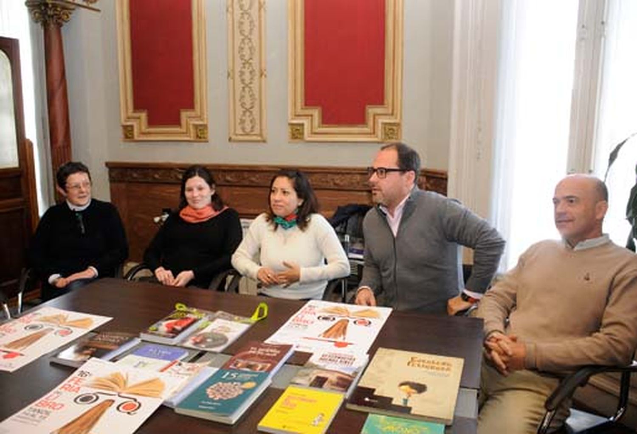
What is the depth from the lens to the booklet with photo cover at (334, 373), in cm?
142.0
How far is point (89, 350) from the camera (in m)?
1.576
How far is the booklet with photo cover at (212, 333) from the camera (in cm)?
170.6
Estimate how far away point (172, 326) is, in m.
1.719
